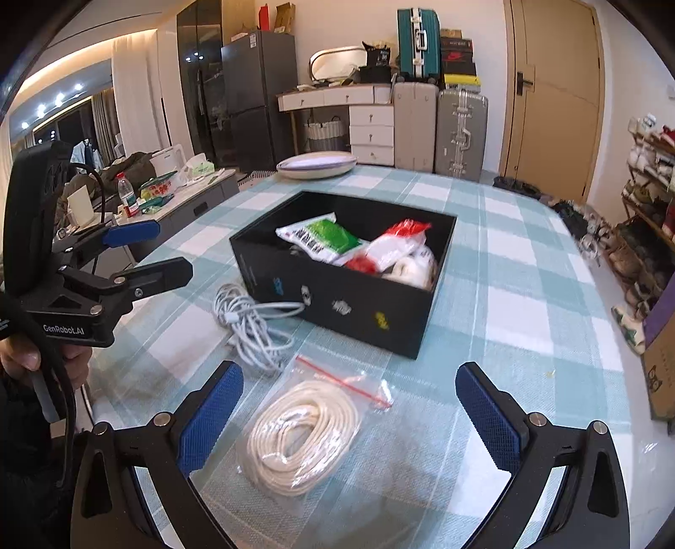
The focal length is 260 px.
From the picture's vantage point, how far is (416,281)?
0.185m

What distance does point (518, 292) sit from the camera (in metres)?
0.250

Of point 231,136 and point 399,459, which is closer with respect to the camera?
point 399,459

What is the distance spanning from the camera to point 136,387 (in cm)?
17.3

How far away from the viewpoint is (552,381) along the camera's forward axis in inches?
6.52

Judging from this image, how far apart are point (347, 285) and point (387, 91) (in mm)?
1910

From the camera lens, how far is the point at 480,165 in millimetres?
1477

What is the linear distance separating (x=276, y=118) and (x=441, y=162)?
1439mm

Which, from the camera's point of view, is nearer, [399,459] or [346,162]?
[399,459]

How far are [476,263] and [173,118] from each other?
363.3 centimetres

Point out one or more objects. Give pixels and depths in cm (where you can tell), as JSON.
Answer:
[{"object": "coiled white cable", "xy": [249, 321]}, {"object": "red-and-white packet", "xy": [401, 241], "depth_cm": 20.4}, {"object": "black open box", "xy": [338, 304], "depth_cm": 19.5}, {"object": "green-and-white packet", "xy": [325, 237], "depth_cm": 24.7}]

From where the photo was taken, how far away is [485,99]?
1162 mm

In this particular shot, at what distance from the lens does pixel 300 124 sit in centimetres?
196.5

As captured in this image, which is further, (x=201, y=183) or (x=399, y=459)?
(x=201, y=183)

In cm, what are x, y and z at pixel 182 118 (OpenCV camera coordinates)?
(-198.6, -206.6, 205.6)

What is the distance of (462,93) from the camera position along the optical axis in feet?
3.938

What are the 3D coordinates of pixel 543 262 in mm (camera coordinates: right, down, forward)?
(273, -43, 291)

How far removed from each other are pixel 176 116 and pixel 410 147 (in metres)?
2.793
